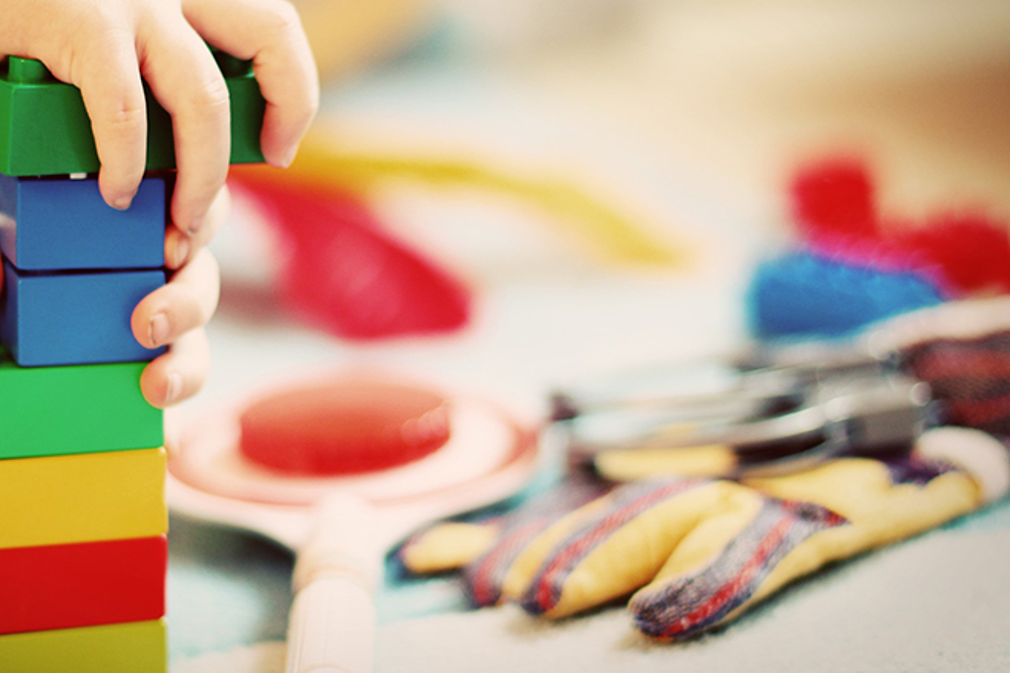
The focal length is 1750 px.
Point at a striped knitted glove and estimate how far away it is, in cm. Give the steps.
Pixel: (718, 534)
Edges: (414, 571), (1007, 479)
Size in the image = sqrt((1007 - 414)^2 + (571 - 479)^2) = 600 px
True size ≈ 14.5 cm
Distance from the camera = focal length * true size / size in the image = 1750 * 14.5 / 600 = 42.3 cm
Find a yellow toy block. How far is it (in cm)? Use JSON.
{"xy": [11, 502], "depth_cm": 36.8}
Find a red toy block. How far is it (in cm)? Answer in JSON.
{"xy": [11, 589], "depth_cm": 37.0}
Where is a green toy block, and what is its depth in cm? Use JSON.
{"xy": [60, 120], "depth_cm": 35.5}
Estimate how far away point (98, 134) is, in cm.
35.2
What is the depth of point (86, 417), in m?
0.369
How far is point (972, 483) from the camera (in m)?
0.456
